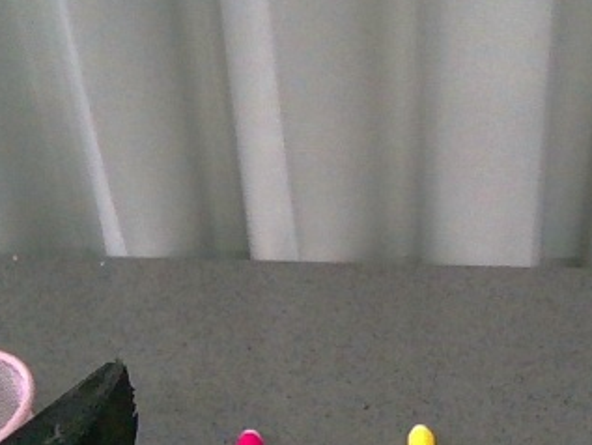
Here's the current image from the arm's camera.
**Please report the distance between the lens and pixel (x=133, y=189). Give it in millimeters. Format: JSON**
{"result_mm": 646}

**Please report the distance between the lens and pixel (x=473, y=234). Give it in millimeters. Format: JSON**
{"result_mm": 634}

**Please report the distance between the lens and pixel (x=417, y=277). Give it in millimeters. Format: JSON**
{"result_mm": 617}

